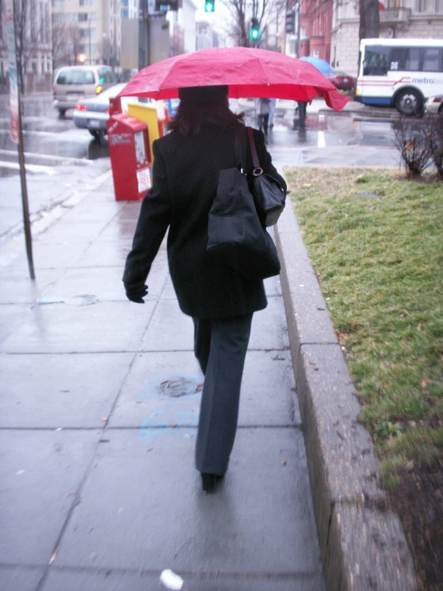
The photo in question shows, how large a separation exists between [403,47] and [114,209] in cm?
2245

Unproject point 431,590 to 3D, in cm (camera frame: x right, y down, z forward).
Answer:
(65, 91, 206)

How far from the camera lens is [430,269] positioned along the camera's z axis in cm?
509

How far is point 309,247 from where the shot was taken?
6.36m

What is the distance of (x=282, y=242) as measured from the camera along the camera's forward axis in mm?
6449

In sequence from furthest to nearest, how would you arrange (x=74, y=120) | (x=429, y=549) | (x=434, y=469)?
1. (x=74, y=120)
2. (x=434, y=469)
3. (x=429, y=549)

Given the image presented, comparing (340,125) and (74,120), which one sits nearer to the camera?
(74,120)

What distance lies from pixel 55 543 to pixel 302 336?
6.49 feet

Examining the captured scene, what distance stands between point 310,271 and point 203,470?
111 inches

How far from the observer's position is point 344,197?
8.09 meters

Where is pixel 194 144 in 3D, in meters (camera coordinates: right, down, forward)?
(-0.11, -0.62, 2.74)

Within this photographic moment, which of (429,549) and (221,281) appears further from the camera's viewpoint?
(221,281)

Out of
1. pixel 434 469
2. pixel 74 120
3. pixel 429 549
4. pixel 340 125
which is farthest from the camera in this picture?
pixel 340 125

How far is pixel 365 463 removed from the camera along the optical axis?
2766mm

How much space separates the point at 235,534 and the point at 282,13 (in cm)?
6406

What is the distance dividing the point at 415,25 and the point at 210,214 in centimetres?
4799

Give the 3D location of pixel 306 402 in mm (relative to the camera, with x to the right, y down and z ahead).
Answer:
(449, 565, 3516)

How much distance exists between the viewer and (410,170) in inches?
372

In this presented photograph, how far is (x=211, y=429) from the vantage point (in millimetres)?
3029

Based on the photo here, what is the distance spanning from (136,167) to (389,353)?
260 inches

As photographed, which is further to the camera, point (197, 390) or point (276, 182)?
point (197, 390)

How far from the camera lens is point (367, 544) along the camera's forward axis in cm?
227

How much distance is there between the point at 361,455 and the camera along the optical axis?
2.82 meters
